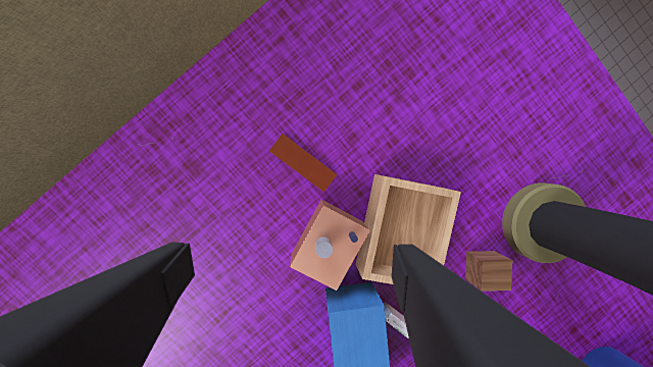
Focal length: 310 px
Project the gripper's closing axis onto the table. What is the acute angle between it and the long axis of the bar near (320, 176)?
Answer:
37°
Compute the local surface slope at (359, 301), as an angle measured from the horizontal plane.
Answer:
90°
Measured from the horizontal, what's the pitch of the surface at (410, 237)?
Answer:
0°
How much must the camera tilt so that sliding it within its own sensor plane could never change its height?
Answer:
6°
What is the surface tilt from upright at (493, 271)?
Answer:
90°
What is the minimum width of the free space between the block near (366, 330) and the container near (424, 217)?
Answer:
17mm
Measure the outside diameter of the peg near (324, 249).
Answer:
16mm
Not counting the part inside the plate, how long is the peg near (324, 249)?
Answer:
17mm
